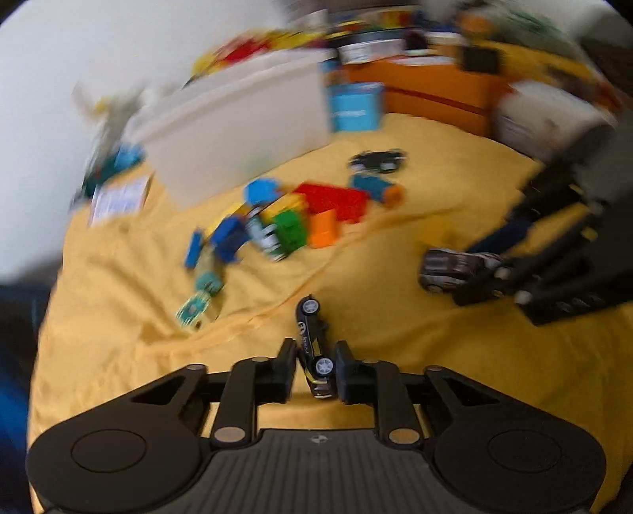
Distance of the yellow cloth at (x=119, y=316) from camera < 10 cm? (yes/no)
No.

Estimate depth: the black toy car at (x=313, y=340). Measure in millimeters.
Approximately 152 mm.

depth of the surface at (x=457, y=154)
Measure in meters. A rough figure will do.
Approximately 0.29 m.

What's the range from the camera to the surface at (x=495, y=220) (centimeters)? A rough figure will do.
Approximately 22 cm.

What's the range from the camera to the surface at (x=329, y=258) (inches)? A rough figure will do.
Approximately 9 in.

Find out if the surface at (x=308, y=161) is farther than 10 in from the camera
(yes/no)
Yes.

